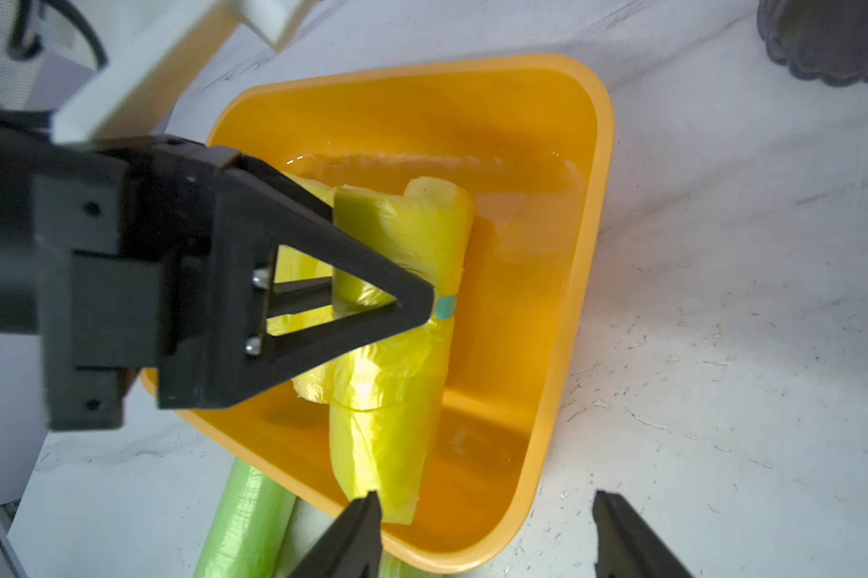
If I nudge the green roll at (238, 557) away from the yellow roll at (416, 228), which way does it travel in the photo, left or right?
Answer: Left.
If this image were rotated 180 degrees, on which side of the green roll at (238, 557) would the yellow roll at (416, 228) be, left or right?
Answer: Left.
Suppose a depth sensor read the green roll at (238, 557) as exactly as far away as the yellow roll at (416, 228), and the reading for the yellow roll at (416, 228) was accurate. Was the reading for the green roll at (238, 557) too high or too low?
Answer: Too low.
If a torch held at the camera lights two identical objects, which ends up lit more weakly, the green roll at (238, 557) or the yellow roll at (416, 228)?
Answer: The green roll.
